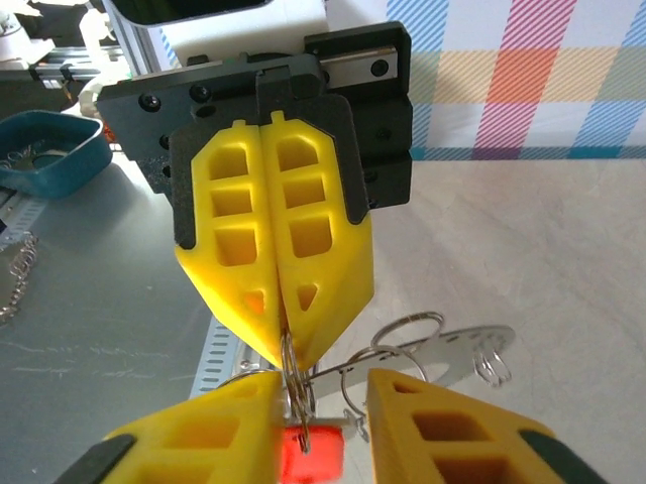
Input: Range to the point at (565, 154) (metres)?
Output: ~0.727 m.
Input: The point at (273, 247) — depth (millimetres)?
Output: ~99 mm.
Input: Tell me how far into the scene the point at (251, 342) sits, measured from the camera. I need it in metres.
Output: ~0.100 m.
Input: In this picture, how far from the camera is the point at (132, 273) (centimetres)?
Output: ~54.1 cm.
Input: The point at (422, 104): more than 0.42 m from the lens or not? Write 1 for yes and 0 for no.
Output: 1
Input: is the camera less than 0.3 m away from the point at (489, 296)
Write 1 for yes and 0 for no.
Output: 0
